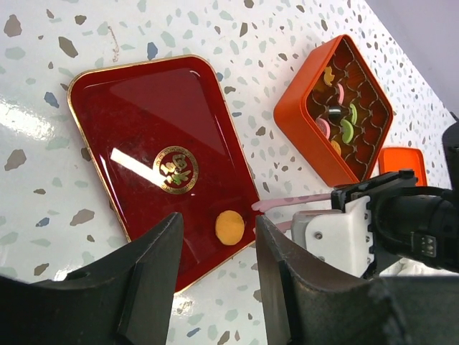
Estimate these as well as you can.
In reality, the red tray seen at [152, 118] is 16.3 cm wide.
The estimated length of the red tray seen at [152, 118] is 23.9 cm.
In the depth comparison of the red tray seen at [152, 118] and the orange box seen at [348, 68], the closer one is the red tray.
